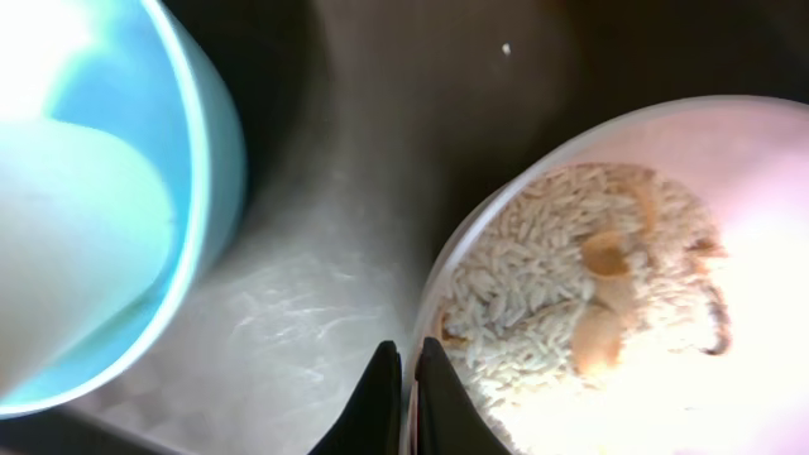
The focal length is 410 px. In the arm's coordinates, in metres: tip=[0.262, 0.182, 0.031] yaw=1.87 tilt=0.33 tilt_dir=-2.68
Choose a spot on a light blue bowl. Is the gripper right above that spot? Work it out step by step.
Light blue bowl: at (135, 87)
Where the gripper would land: (408, 319)
Error right in the picture ≈ -0.085 m
Error up in the picture ≈ 0.074 m
Picture right, in the arm's axes = (cos(yaw), sin(yaw)) = (cos(1.87), sin(1.87)) = (-0.295, 0.956)
Picture up, in the arm's axes = (-sin(yaw), cos(yaw)) = (-0.956, -0.295)
Move = error right × picture right + error up × picture up = -0.085 × (-0.295, 0.956) + 0.074 × (-0.956, -0.295) = (-0.046, -0.103) m
Target = tip + move = (0.262, 0.182) + (-0.046, -0.103) = (0.216, 0.079) m
Length of the move = √((-0.046)² + (-0.103)²) = 0.113 m
Lined up (within 0.02 m)? 0.113 ≥ 0.02, so no
